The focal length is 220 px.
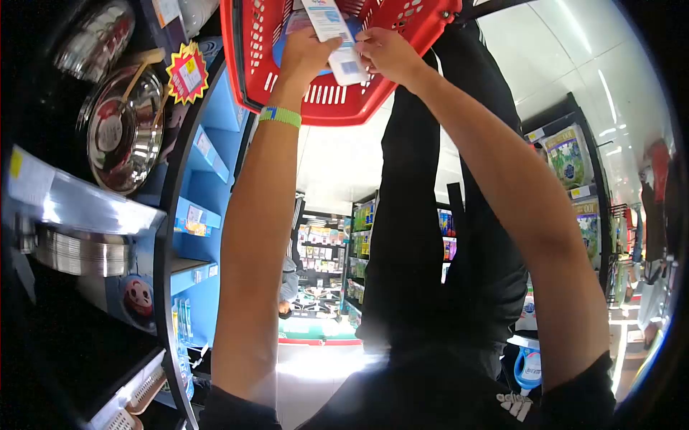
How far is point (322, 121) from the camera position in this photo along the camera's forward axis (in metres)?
0.49

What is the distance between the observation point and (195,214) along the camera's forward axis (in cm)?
51.3

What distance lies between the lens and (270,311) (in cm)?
20.7

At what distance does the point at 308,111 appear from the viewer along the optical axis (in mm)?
494

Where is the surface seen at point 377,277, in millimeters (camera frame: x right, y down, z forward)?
(58, 131, 403)

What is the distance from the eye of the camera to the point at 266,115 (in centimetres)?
22.8

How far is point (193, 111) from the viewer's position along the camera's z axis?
346mm

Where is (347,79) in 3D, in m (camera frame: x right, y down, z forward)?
(0.002, -0.201, 0.300)

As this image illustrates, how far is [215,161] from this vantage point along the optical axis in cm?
63.9

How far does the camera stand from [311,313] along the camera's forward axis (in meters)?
3.97

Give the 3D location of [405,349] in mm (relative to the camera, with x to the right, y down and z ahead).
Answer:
(118, 281, 364)

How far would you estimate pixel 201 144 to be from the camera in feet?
1.61
